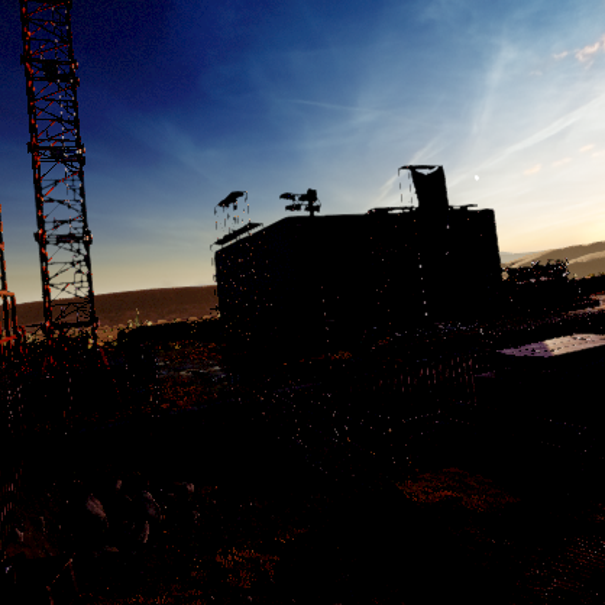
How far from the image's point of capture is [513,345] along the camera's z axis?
4326 centimetres

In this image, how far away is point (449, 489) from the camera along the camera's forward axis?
474 inches

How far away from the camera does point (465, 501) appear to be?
11638 mm

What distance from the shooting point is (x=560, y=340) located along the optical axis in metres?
14.9

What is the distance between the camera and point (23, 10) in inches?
973

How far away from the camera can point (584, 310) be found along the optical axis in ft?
162

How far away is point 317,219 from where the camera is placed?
40765mm

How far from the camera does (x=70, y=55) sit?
25599mm
